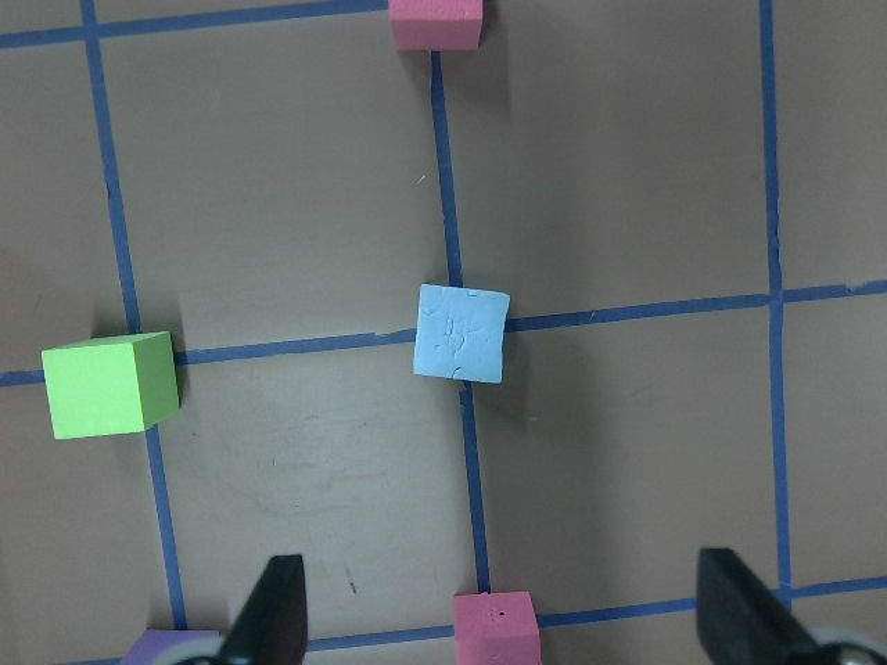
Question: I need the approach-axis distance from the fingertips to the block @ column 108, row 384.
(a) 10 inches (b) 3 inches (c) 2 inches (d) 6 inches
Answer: (a)

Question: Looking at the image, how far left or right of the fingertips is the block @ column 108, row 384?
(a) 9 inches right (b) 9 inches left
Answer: (b)

